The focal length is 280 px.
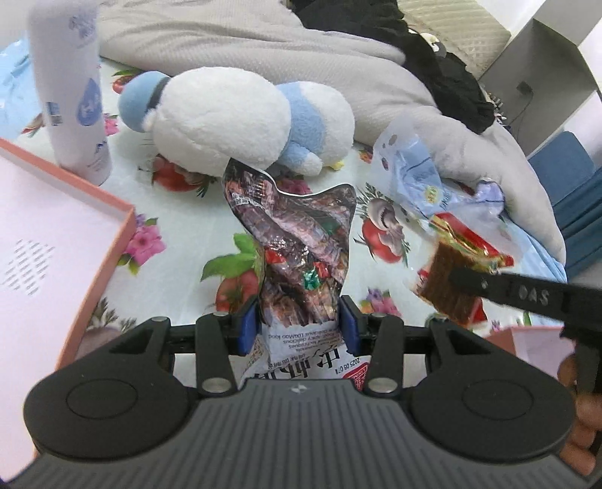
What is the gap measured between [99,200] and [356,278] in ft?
0.902

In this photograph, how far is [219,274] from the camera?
24.7 centimetres

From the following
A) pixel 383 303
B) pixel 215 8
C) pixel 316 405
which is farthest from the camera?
pixel 215 8

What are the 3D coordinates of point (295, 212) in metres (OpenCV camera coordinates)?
(-0.002, -0.012, 0.146)

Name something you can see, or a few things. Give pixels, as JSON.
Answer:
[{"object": "pink box", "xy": [57, 241]}]

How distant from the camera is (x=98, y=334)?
0.574 feet

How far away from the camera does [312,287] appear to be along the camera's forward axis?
0.130 m

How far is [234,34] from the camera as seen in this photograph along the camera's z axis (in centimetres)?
34.6

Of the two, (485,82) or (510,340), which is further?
(485,82)

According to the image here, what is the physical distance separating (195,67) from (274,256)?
32.6cm

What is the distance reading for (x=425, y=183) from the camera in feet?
1.380

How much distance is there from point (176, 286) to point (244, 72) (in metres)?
0.207

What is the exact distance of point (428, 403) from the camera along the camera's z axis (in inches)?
1.95

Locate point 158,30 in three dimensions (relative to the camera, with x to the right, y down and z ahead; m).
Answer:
(-0.221, -0.321, 0.309)

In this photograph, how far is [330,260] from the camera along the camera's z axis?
139mm

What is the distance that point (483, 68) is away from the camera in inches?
50.54

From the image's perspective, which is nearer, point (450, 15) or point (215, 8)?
point (215, 8)

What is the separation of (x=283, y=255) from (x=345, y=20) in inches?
25.47
